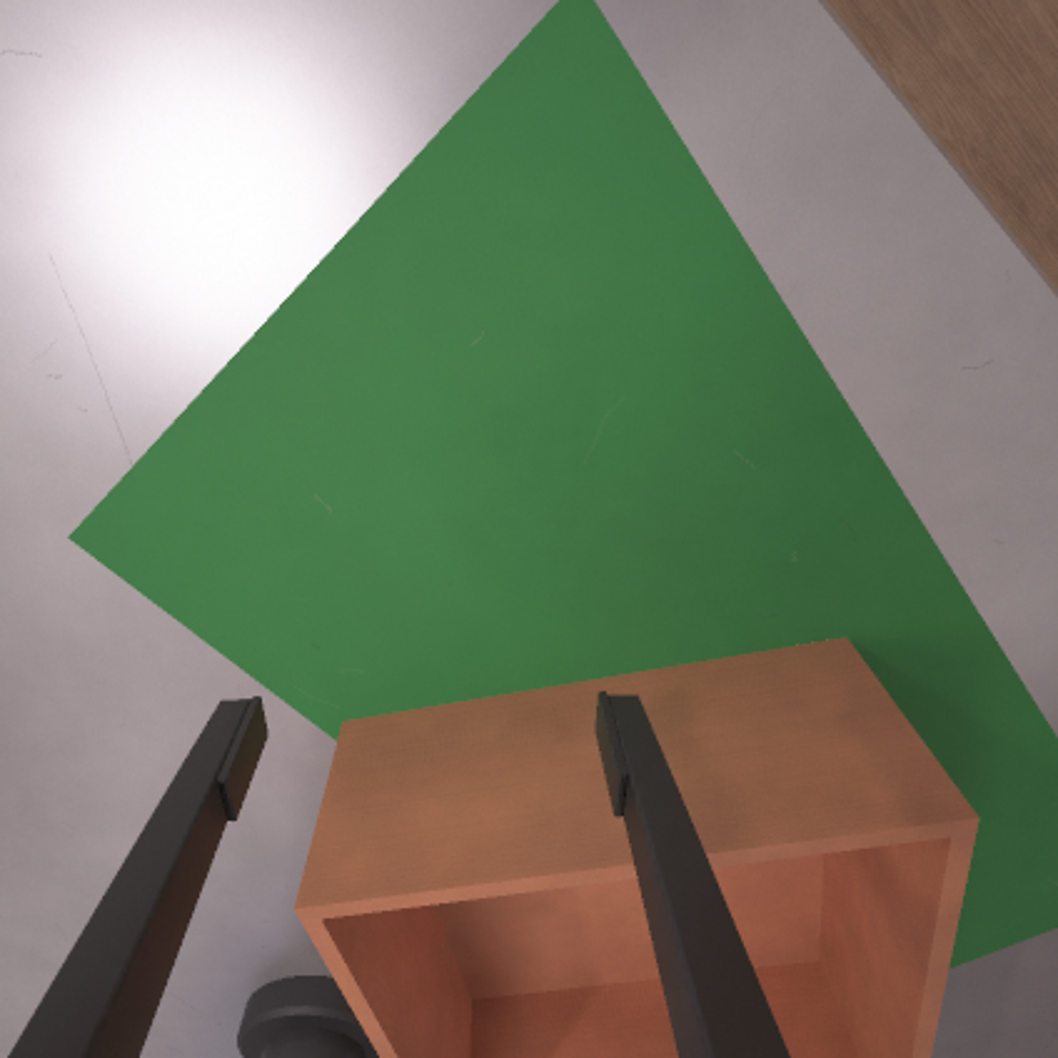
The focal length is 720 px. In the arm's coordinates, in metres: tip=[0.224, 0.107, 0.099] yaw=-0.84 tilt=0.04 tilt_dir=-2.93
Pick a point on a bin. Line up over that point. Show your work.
Bin: at (570, 976)
Where the gripper would land: (455, 483)
Gap right in the image ≈ 0.056 m
Gap up in the image ≈ -0.291 m
Image right, in the arm's axes = (cos(yaw), sin(yaw)) = (cos(-0.84), sin(-0.84)) = (0.667, -0.745)
Image up, in the arm's axes = (-sin(yaw), cos(yaw)) = (0.745, 0.667)
Move = gap right × image right + gap up × image up = 0.056 × (0.667, -0.745) + (-0.291) × (0.745, 0.667) = (-0.179, -0.236) m
Target = tip + move = (0.224, 0.107) + (-0.179, -0.236) = (0.045, -0.129) m
Length of the move = √((-0.179)² + (-0.236)²) = 0.296 m
Lined up to begin with (within 0.02 m)? 0.296 ≥ 0.02, so no
